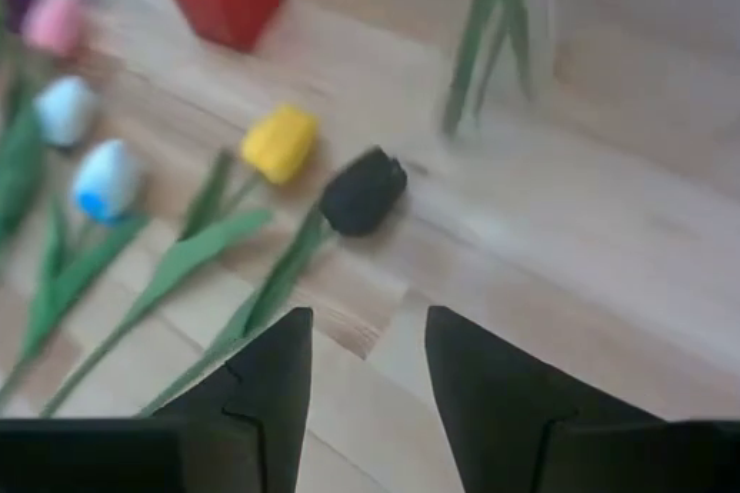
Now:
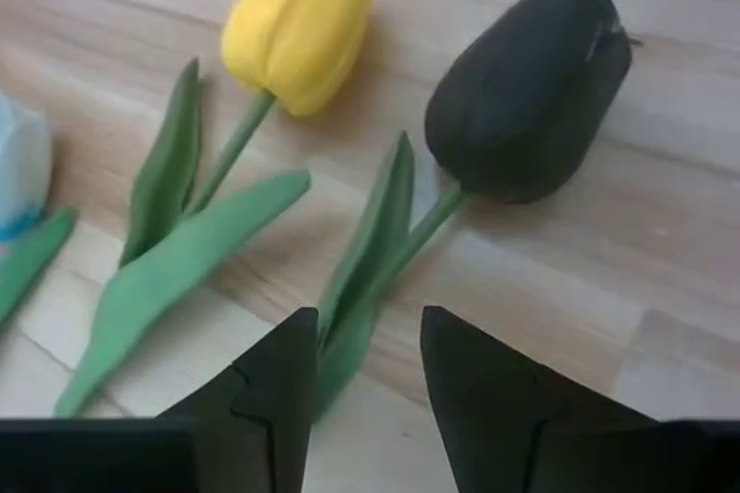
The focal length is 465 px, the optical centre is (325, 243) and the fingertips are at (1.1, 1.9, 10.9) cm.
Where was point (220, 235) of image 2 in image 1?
[227, 233]
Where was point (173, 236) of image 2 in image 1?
[203, 232]
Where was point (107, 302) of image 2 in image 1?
[162, 262]
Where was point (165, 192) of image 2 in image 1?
[202, 210]
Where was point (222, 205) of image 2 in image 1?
[229, 220]
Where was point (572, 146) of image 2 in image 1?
[376, 216]
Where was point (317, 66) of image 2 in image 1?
[285, 162]
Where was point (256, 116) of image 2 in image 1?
[253, 181]
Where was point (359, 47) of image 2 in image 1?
[307, 154]
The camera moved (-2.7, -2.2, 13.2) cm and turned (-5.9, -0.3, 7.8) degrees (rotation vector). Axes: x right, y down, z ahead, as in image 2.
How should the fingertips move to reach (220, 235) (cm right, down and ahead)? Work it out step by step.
Same point in image 1: (227, 233)
Lens distortion: small
Corrected for the turn = (227, 233) rotated by (5.9, 0.3, -7.8) degrees = (225, 198)
Shift in y = 198 - 235 = -37 px
Pixels from centre = 198 - 243 = -45 px
Depth = (focal length * move down - pixels from centre * move ahead) / shift = (465 * (-2.2) - (-45) * 13.2) / (-37) = (-1023 - (-594)) / (-37) = -429 / (-37) = 11.6 cm
Right of the camera = (x - centre x) * depth / focal length = (220 - 325) * 11.6 / 465 = -2.6 cm
Down from the camera = (y - centre y) * depth / focal length = (235 - 243) * 11.6 / 465 = -0.2 cm
From the fingertips = (right, down, depth) - fingertips = (-2.6, -0.2, 11.6) - (1.1, 1.9, 10.9) = (-3.7, -2.1, 0.7) cm
Between the fingers? maybe
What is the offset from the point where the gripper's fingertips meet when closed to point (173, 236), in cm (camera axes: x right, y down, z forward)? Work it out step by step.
Same point in image 1: (203, 232)
Lens distortion: small
Corrected for the turn = (203, 232) rotated by (5.9, 0.3, -7.8) degrees = (201, 201)
Shift in y = 201 - 236 = -35 px
Pixels from centre = 201 - 243 = -42 px
Depth = (focal length * move down - pixels from centre * move ahead) / shift = (465 * (-2.2) - (-42) * 13.2) / (-35) = (-1023 - (-554.4)) / (-35) = -468.6 / (-35) = 13.4 cm
Right of the camera = (x - centre x) * depth / focal length = (173 - 325) * 13.4 / 465 = -4.4 cm
Down from the camera = (y - centre y) * depth / focal length = (236 - 243) * 13.4 / 465 = -0.2 cm
From the fingertips = (right, down, depth) - fingertips = (-4.4, -0.2, 13.4) - (1.1, 1.9, 10.9) = (-5.5, -2.1, 2.5) cm
Between the fingers? no
